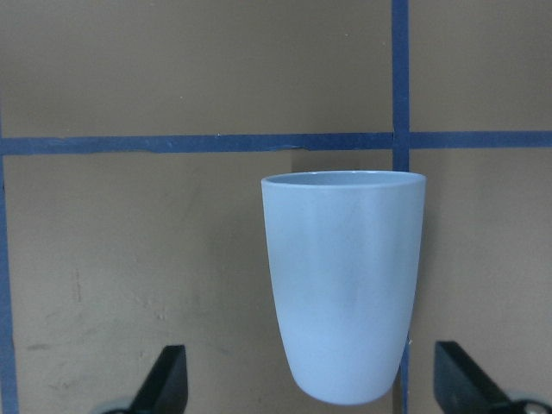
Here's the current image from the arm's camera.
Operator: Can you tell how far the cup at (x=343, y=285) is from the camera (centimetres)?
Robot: That's 17.4 cm.
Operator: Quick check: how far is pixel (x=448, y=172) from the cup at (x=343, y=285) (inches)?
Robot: I'd say 4.2 in.
